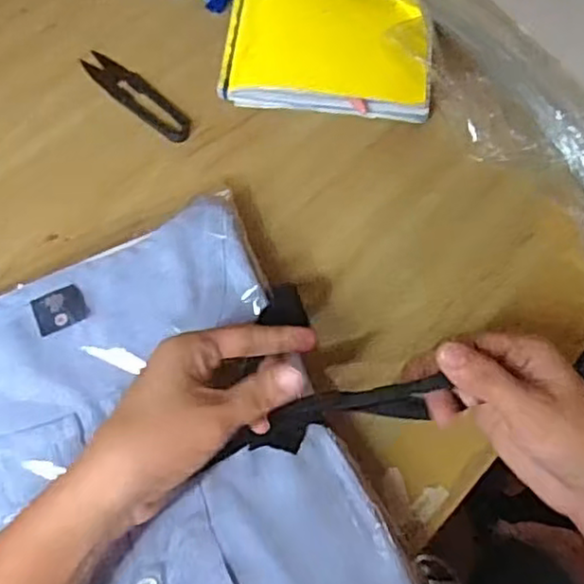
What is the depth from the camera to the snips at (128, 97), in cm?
47.1
